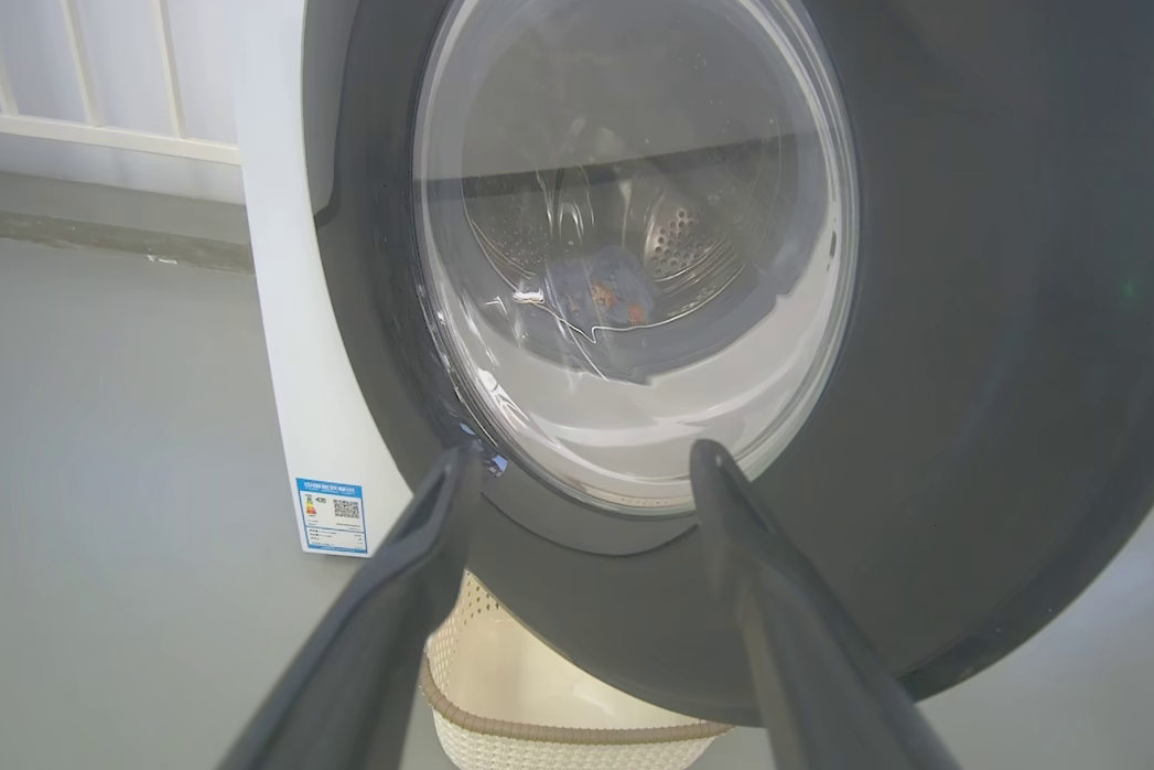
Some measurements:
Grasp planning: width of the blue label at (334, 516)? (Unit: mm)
Around 68 mm.

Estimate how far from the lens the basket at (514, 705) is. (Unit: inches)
Around 20.0 in.

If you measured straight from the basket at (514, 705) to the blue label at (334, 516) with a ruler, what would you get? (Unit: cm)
Around 25.9 cm.

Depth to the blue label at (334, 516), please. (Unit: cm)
Around 55.5 cm.

